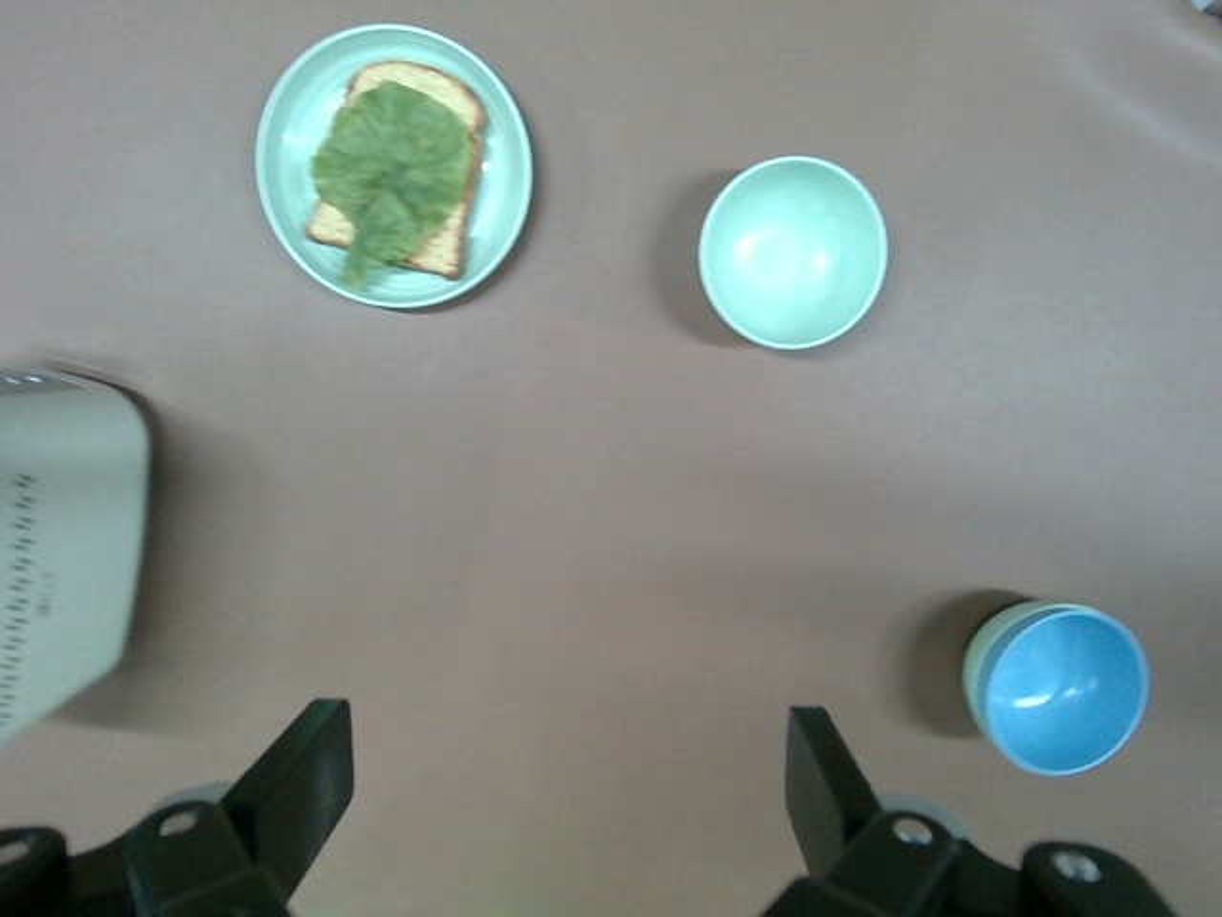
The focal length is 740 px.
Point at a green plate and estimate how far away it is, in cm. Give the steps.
Pixel: (308, 96)
Edges: (256, 167), (531, 167)
Size in the image = 531 - 256 = 275 px
Actual size ≈ 20.0 cm
Depth = focal length · actual size / size in the image = 740 · 20.0 / 275 = 53.8 cm
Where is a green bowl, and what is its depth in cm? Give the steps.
Pixel: (795, 230)
Edges: (793, 157), (793, 348)
Size in the image = 348 - 157 = 191 px
Actual size ≈ 13.6 cm
Depth = focal length · actual size / size in the image = 740 · 13.6 / 191 = 52.7 cm
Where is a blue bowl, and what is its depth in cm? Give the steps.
Pixel: (1054, 673)
Edges: (992, 618), (1119, 745)
Size in the image = √((1119 - 992)² + (745 - 618)²) = 180 px
Actual size ≈ 13.8 cm
Depth = focal length · actual size / size in the image = 740 · 13.8 / 180 = 56.7 cm
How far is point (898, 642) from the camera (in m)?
0.64
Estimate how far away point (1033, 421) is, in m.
0.61
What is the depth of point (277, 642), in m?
0.62
